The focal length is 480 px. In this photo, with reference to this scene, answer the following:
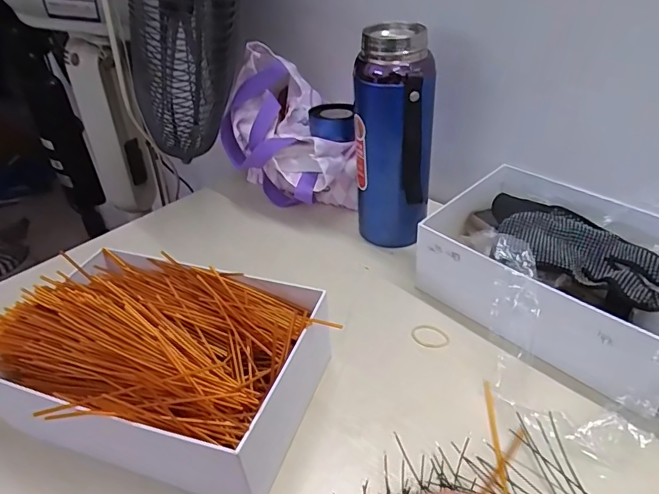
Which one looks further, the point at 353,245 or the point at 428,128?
the point at 353,245

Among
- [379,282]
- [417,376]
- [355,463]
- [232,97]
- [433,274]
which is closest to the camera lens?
[355,463]

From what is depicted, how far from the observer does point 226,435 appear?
325 millimetres

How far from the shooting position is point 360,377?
0.41 m

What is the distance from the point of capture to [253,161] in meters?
0.57

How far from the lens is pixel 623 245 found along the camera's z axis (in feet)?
1.32

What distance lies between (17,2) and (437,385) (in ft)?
1.95

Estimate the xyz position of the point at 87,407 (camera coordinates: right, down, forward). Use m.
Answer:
(-0.155, 0.104, 0.317)

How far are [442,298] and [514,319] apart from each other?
0.278 ft

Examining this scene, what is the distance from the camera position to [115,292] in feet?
1.29

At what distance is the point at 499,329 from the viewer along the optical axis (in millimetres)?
382

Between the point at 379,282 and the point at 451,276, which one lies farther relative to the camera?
the point at 379,282

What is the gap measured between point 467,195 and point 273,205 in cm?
24.9

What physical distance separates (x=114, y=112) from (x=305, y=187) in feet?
1.02

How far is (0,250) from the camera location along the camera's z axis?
63.56 inches

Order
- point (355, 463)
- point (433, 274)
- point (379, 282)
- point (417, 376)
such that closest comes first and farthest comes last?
point (355, 463) < point (417, 376) < point (433, 274) < point (379, 282)

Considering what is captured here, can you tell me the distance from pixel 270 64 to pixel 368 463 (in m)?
0.45

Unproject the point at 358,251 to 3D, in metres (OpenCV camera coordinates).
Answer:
(0.034, 0.005, 0.550)

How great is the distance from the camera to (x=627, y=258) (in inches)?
15.20

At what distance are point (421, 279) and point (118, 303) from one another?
0.884ft

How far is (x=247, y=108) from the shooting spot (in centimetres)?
58.8

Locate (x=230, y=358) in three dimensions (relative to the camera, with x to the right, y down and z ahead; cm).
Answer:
(-7.6, 8.6, 37.7)

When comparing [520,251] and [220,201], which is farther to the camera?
[220,201]
